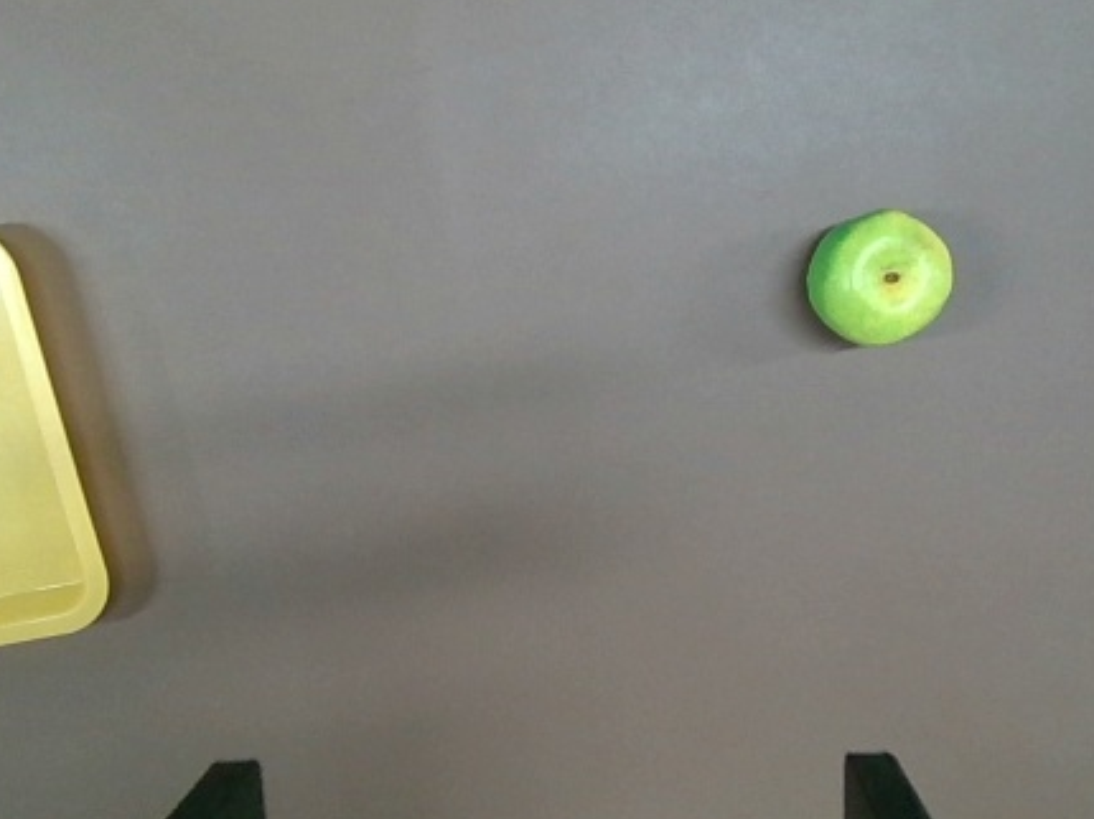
(1) How much is the width of the green apple? I need it in cm.
Solution: 8.1 centimetres
(2) What's the distance to the green apple from the camera position? I need it in cm.
Solution: 55.6 centimetres
